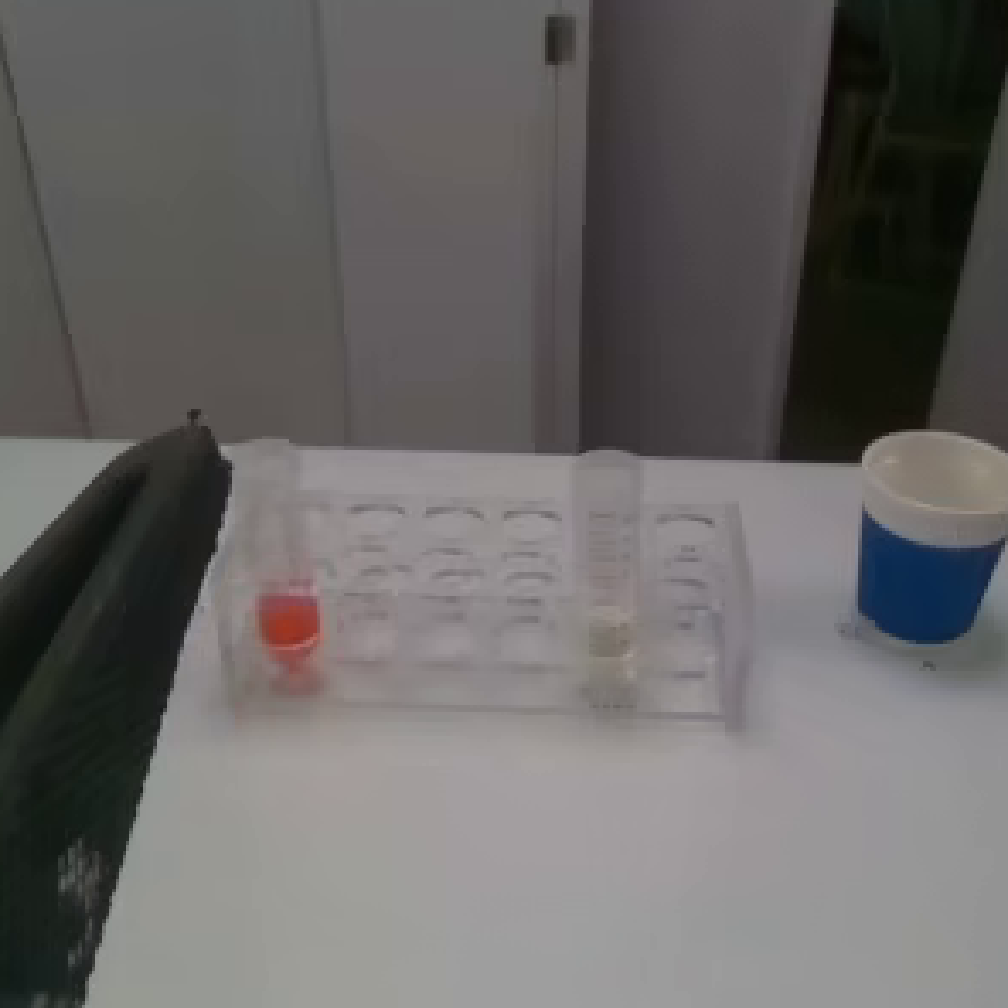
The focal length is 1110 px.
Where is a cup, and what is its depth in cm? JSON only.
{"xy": [945, 478], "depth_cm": 54.5}
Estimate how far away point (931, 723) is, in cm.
51.2
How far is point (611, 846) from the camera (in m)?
0.450
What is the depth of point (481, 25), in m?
1.111
